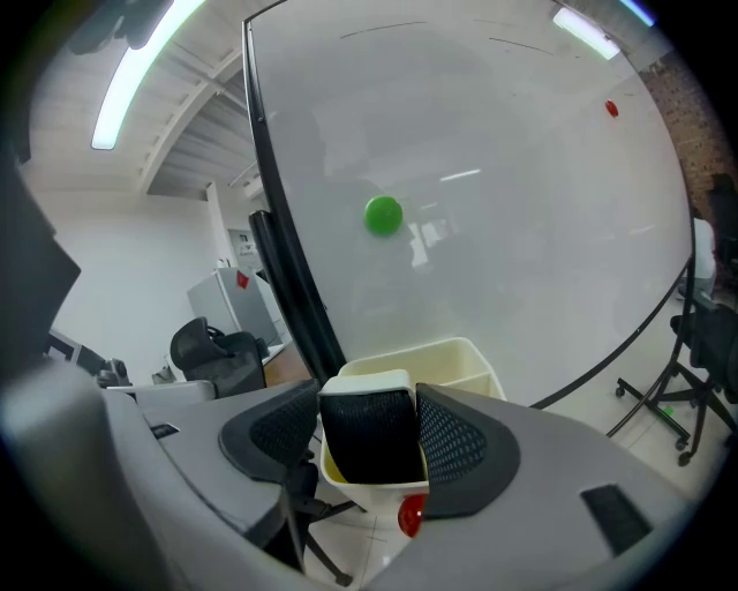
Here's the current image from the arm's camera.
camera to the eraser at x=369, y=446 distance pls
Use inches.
Depth: 2.9 inches.
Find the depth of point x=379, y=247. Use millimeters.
Looks like 148 millimeters.
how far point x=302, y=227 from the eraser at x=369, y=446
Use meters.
Somewhere around 0.169 meters.
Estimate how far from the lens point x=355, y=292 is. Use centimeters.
15.5 centimeters or so.
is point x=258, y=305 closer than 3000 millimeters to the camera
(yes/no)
yes
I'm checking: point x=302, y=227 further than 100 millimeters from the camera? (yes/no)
yes
